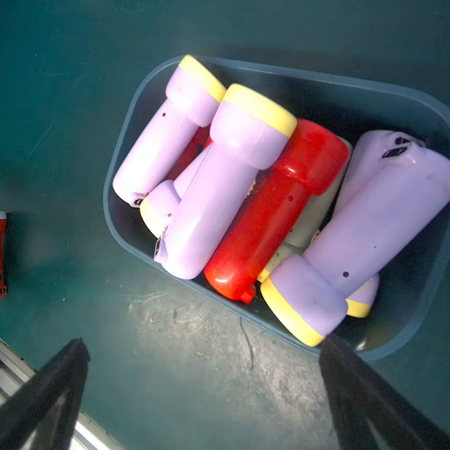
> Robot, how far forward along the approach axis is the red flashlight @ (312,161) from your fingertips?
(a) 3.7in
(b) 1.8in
a
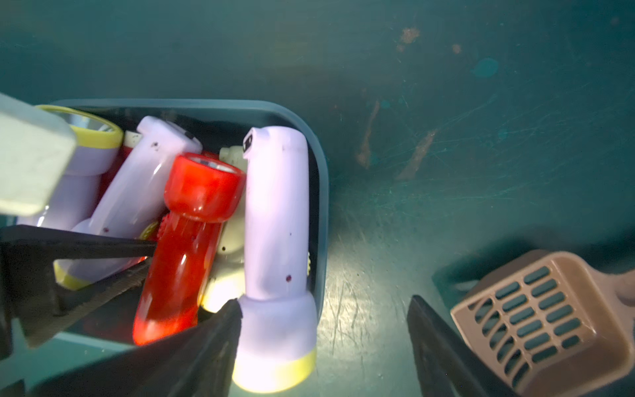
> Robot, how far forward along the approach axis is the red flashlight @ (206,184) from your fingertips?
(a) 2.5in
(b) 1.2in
a
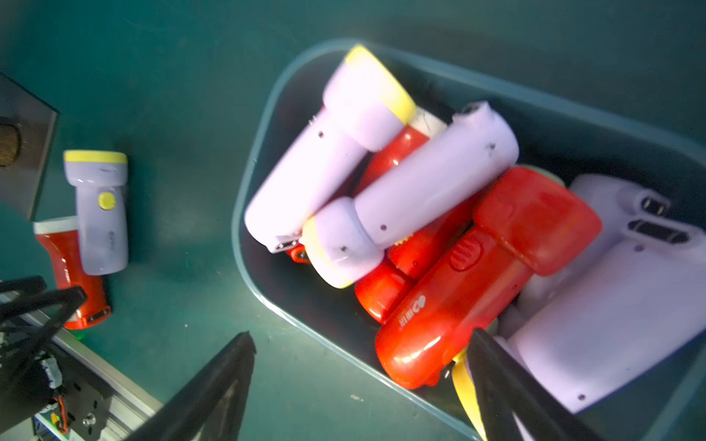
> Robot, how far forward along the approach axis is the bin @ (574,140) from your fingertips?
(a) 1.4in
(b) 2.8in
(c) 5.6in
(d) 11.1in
b
